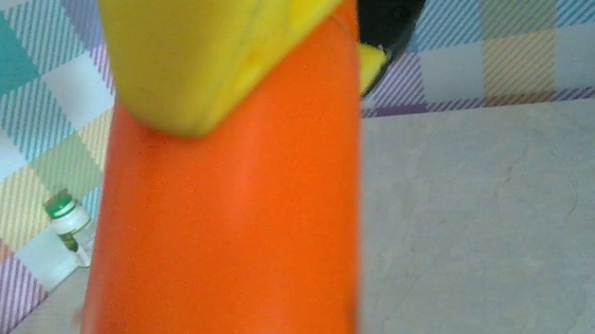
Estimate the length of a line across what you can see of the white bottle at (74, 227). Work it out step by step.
True span ~ 4.8 cm
Edge pixels: (61, 237), (90, 217)
Span in the image = sqrt((90 - 61)**2 + (237 - 217)**2) = 35 px
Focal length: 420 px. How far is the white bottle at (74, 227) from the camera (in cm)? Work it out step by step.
Depth = focal length * true span / span in the image = 420 * 4.8 / 35 = 57.6 cm
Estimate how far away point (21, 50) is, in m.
0.558
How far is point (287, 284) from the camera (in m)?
0.071
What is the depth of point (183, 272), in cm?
6.9
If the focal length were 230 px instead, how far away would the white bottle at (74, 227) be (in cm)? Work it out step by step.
Depth = focal length * true span / span in the image = 230 * 4.8 / 35 = 31.5 cm
